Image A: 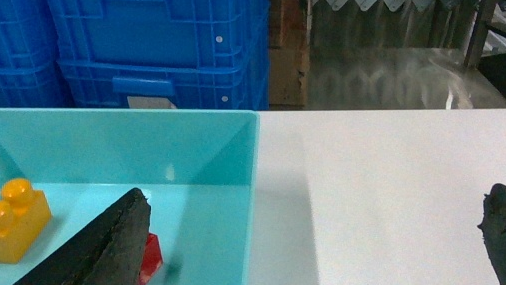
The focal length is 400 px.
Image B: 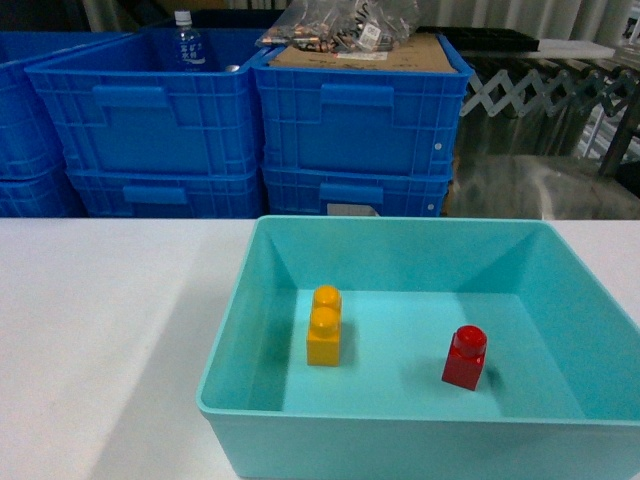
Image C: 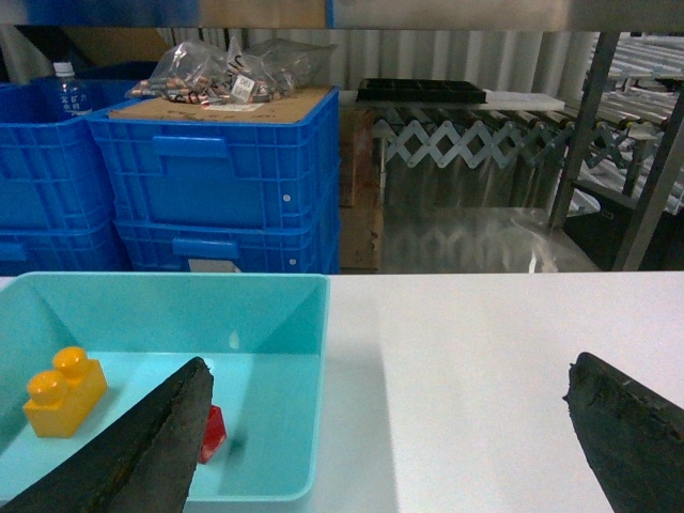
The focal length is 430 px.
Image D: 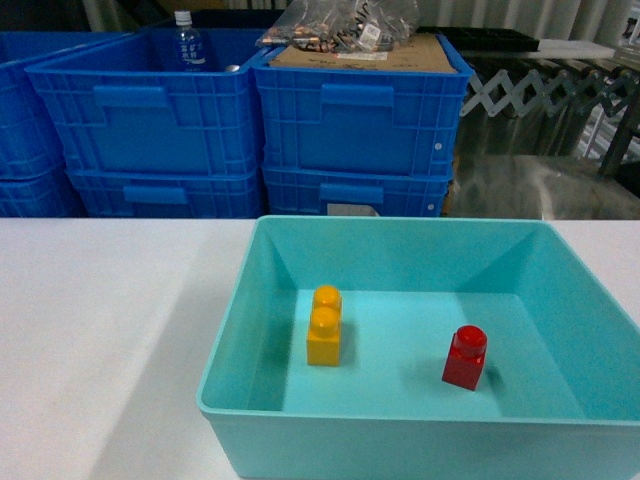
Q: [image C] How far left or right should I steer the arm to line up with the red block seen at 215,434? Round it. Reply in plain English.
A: 5 inches to the left or so.
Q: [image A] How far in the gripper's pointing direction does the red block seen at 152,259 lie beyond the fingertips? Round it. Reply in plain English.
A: Approx. 7 inches.
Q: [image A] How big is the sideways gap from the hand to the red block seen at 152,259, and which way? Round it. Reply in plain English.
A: 5 inches to the left to line up with the red block seen at 152,259.
